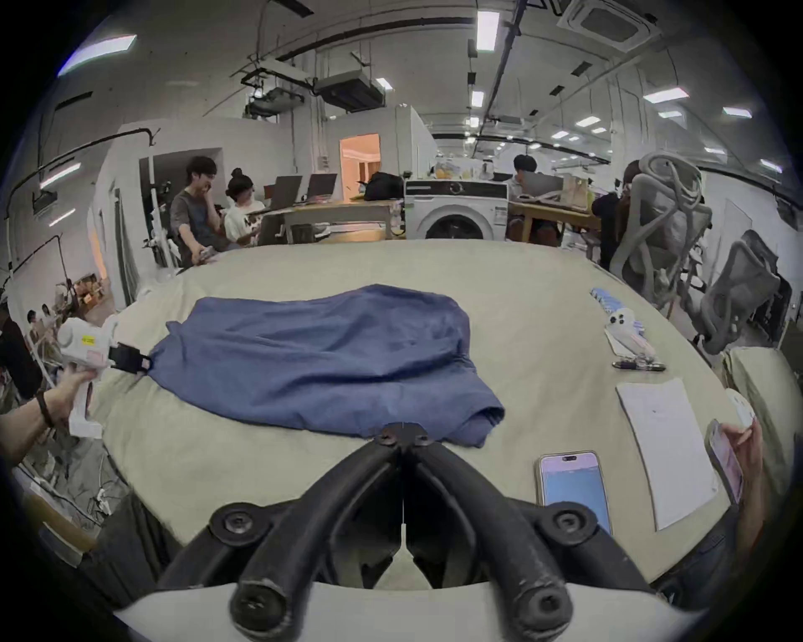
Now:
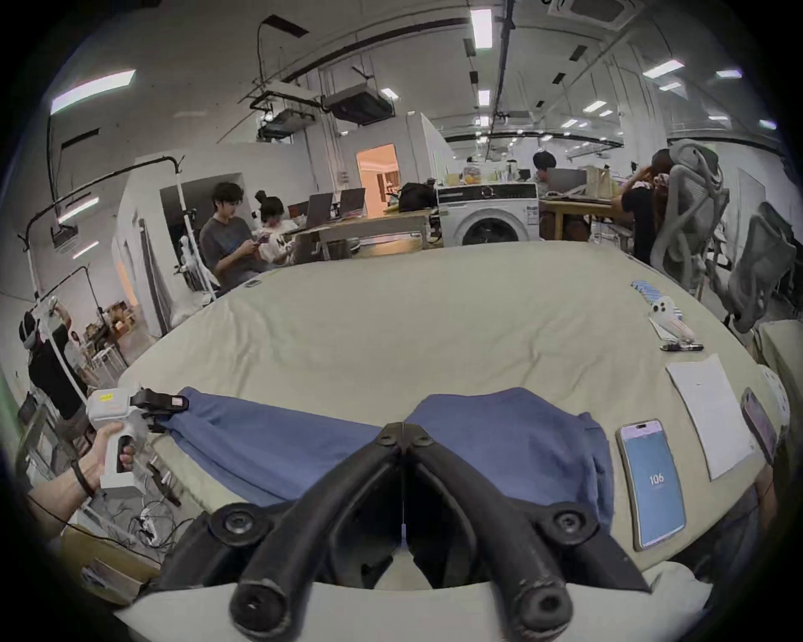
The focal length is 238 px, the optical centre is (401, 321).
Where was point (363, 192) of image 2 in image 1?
[333, 178]
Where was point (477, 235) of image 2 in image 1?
[445, 231]
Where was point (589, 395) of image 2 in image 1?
[513, 409]
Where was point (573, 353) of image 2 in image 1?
[504, 361]
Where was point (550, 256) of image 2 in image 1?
[509, 257]
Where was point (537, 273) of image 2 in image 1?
[489, 272]
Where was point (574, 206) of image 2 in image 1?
[545, 211]
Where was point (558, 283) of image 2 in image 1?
[509, 283]
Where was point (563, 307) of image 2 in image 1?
[507, 309]
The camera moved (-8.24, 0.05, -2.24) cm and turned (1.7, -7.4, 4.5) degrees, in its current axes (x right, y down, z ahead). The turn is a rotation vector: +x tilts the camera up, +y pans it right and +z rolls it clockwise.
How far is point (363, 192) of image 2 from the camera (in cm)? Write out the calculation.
In image 1: (333, 178)
Lens distortion: too large to triangulate
Depth by eye: about 156.3 cm
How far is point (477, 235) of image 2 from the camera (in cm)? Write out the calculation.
In image 1: (445, 231)
Lens distortion: small
Corrected for the turn = (445, 231) rotated by (-1.7, 7.4, -4.5) degrees = (470, 232)
Disparity in x = 470 - 477 = -7 px, too small to triangulate
Depth by eye: about 128.6 cm
